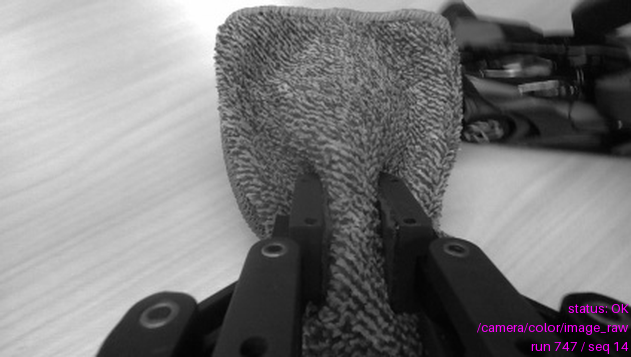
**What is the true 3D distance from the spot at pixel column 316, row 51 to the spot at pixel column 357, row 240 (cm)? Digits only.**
6.8

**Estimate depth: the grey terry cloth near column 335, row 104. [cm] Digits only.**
9.8

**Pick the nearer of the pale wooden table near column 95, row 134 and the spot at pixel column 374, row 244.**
spot at pixel column 374, row 244

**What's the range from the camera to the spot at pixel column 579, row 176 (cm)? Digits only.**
15.6

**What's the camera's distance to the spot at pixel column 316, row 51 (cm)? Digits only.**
11.3

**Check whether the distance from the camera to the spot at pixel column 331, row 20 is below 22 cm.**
yes

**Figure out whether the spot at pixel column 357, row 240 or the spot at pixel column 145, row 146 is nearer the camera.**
spot at pixel column 357, row 240

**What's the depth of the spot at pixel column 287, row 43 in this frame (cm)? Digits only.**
11.3

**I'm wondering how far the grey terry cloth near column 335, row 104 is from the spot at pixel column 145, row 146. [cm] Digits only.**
11.3

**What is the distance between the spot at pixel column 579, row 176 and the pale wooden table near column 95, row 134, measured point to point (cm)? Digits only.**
24.4

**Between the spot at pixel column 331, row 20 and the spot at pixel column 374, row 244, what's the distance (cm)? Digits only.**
8.5

